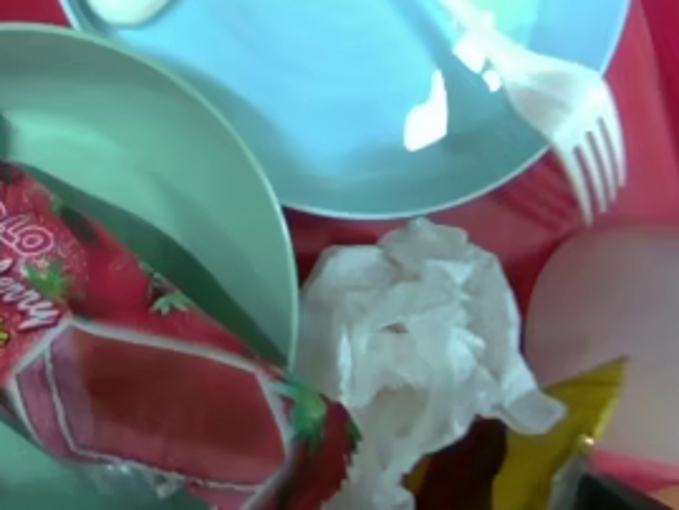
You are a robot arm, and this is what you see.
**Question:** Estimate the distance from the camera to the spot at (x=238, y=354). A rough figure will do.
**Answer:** about 169 millimeters

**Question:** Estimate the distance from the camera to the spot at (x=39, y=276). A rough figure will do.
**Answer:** about 168 millimeters

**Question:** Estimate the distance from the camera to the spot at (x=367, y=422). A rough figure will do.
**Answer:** about 210 millimeters

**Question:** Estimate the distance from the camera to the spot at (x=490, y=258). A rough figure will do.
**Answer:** about 224 millimeters

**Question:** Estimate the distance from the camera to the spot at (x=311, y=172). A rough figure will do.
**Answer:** about 232 millimeters

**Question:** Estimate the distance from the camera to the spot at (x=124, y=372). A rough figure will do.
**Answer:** about 162 millimeters

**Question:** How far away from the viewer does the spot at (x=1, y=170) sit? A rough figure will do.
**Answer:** about 178 millimeters

